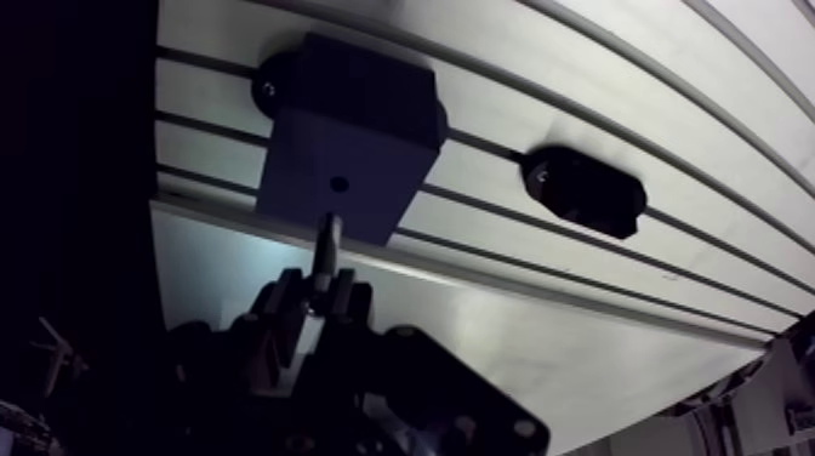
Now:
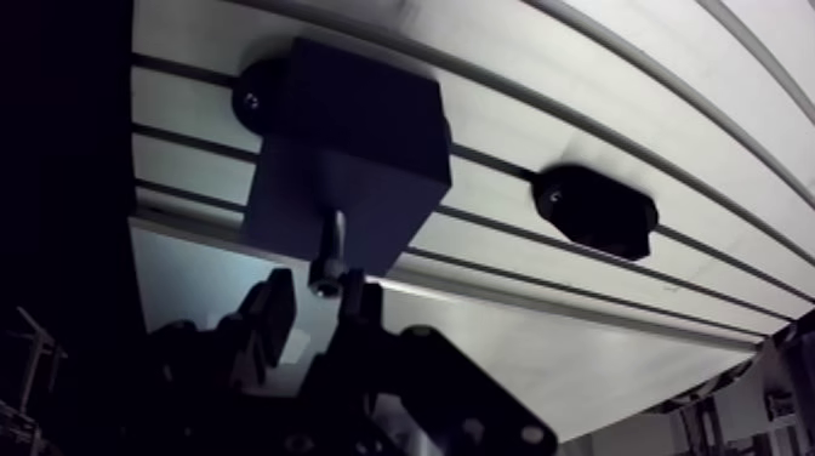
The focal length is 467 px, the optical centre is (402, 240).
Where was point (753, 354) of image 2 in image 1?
[763, 353]
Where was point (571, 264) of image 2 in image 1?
[567, 250]
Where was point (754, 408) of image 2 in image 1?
[775, 420]
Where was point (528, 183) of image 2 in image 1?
[516, 164]
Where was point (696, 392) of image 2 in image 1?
[708, 393]
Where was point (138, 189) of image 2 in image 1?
[160, 174]
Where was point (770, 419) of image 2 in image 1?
[791, 432]
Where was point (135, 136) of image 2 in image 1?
[158, 123]
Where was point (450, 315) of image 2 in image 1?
[453, 302]
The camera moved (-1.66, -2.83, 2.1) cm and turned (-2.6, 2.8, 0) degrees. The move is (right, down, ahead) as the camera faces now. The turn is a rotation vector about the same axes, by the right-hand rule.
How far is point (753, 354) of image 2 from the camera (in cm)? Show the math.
Same point in image 1: (763, 353)
Lens distortion: too large to triangulate
Depth ≈ 54.8 cm
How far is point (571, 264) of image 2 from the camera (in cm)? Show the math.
Same point in image 1: (567, 250)
Lens distortion: too large to triangulate
Depth ≈ 35.5 cm
